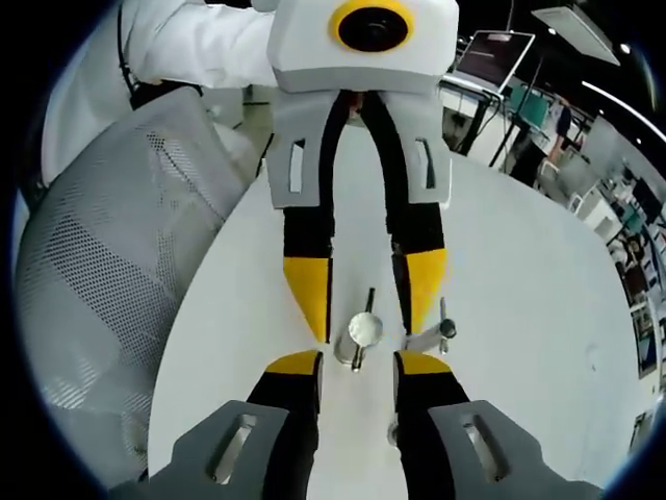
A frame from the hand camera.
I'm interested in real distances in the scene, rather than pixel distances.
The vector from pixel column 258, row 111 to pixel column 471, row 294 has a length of 136.6 inches.
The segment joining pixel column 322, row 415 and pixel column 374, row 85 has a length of 8.0 inches.
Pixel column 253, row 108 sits 104.3 inches from the camera.
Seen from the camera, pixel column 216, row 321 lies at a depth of 6.3 inches.
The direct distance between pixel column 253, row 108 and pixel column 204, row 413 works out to 146.9 inches.
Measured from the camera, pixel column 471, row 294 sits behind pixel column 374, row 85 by 5.2 inches.
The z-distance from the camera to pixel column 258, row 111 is 100.4 inches.
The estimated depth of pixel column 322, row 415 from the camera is 5.2 inches.
